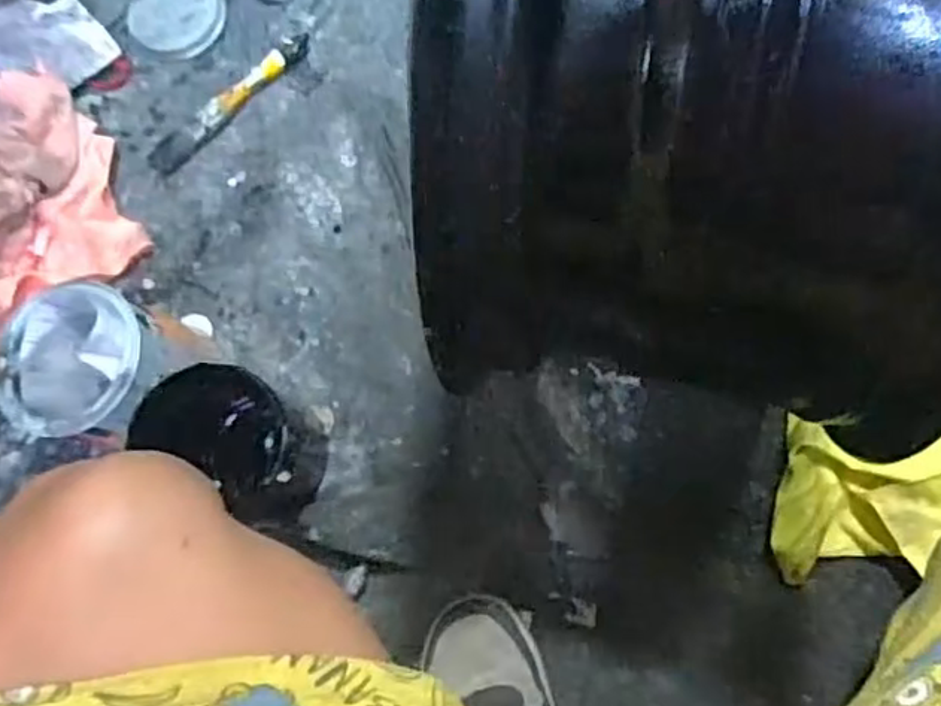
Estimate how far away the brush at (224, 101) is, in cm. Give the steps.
Edge pixels: (154, 168), (308, 35)
Physical size parallel to the image plane ≈ 18.3 cm
Size in pixels = sqrt((308 - 154)^2 + (168 - 35)^2) = 203 px
Focal length ≈ 870 px
Distance from the camera = focal length * physical size / size in pixels = 870 * 18.3 / 203 = 78.4 cm
